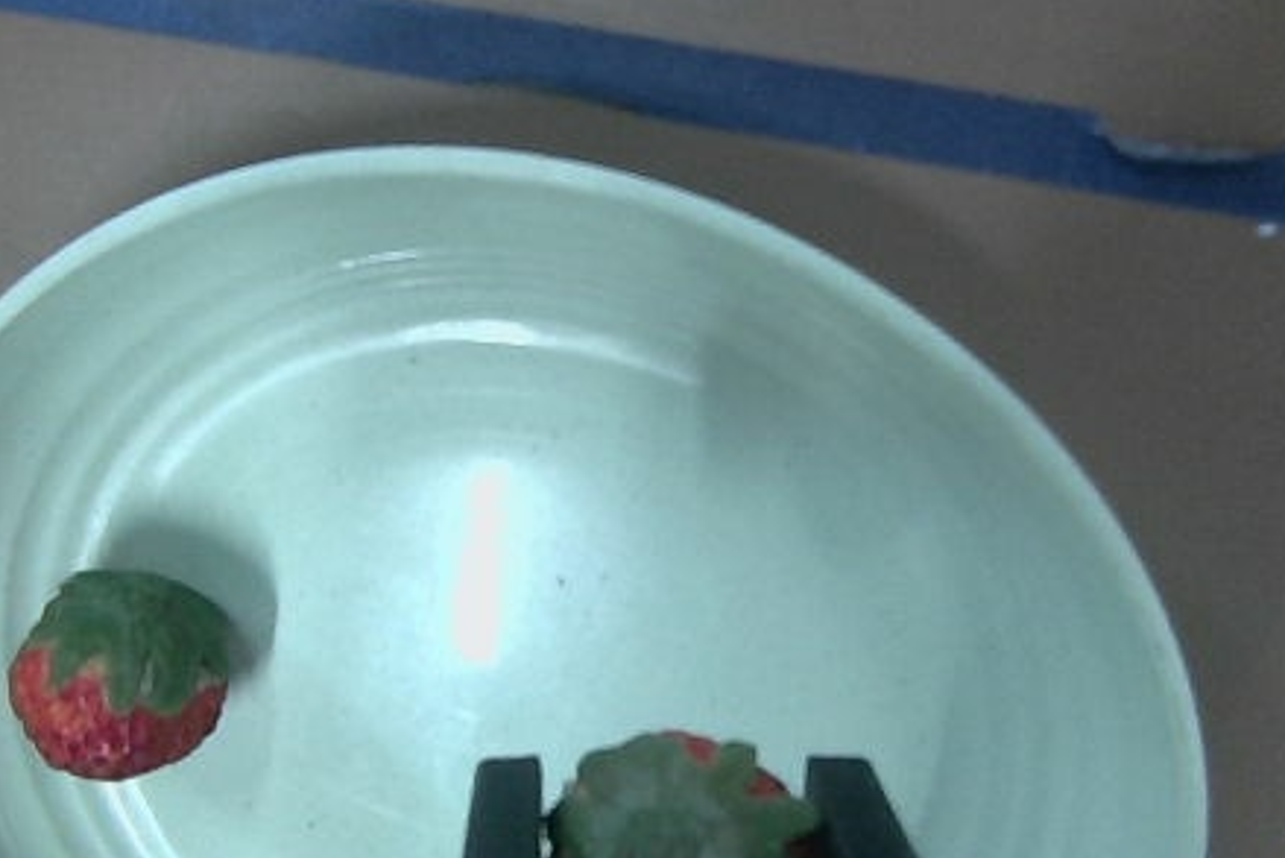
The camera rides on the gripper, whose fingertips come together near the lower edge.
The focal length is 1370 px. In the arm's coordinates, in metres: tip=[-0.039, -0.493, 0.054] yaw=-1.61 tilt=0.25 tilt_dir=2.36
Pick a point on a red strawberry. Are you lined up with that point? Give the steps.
Red strawberry: at (118, 672)
Spot straight below the gripper: (679, 837)
Gap right in the picture ≈ -0.084 m
Gap up in the picture ≈ 0.002 m
Picture right, in the arm's axes = (cos(yaw), sin(yaw)) = (cos(-1.61), sin(-1.61)) = (-0.039, -0.999)
Picture up, in the arm's axes = (-sin(yaw), cos(yaw)) = (0.999, -0.039)
Move = gap right * picture right + gap up * picture up = -0.084 * (-0.039, -0.999) + 0.002 * (0.999, -0.039) = (0.005, 0.084) m
Goal = tip + move = (-0.039, -0.493) + (0.005, 0.084) = (-0.034, -0.409) m
Length of the move = sqrt(0.005^2 + 0.084^2) = 0.084 m
Lined up (within 0.02 m)? 0.084 >= 0.02, so no
